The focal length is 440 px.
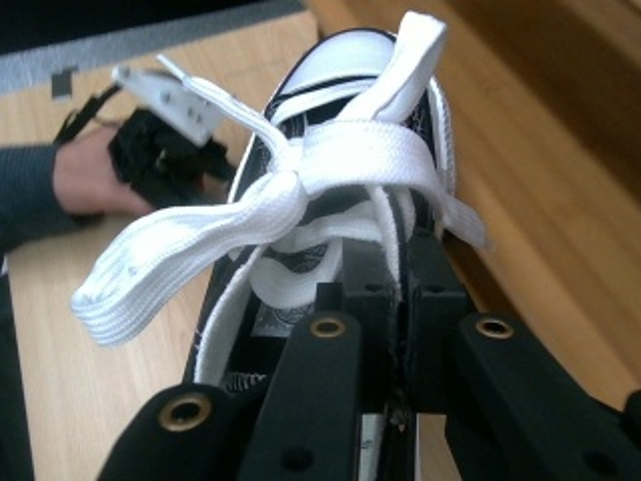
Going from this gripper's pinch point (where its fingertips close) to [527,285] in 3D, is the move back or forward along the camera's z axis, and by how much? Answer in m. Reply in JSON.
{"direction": "forward", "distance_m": 0.075}

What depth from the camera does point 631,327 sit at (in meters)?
0.179

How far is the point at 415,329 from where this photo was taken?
8.0 cm

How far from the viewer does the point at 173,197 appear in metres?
0.355

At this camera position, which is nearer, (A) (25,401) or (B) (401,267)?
(B) (401,267)

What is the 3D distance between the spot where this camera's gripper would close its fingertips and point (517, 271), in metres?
0.108

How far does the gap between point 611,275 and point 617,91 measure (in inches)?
5.11

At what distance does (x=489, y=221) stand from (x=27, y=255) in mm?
410

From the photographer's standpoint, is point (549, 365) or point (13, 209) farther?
point (13, 209)

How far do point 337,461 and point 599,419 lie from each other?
0.107ft

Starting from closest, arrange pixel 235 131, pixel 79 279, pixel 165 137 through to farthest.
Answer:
pixel 165 137 < pixel 79 279 < pixel 235 131

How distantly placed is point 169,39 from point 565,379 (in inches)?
59.57

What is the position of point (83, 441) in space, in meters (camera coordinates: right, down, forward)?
(-0.178, 0.151, 0.334)

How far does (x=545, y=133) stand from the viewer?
234 mm

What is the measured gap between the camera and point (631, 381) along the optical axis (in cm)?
16.5

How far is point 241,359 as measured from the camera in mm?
137

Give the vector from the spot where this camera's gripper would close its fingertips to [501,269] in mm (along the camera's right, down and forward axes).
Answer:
(67, 7, 79)

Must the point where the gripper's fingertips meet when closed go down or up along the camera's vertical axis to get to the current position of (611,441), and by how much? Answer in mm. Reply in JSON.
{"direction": "down", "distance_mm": 17}

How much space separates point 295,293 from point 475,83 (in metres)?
0.192

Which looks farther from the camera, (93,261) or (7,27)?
(7,27)

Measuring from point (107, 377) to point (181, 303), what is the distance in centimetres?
8.0

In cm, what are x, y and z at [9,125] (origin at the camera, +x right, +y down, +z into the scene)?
(-34.7, -12.9, 49.9)

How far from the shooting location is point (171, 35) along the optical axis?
1351 millimetres

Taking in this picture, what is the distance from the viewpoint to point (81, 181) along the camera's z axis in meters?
0.361

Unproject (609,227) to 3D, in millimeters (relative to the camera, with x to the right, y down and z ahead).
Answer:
(141, -6, 204)

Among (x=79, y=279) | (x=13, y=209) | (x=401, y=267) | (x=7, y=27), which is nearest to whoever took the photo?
(x=401, y=267)

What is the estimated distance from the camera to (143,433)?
55 mm
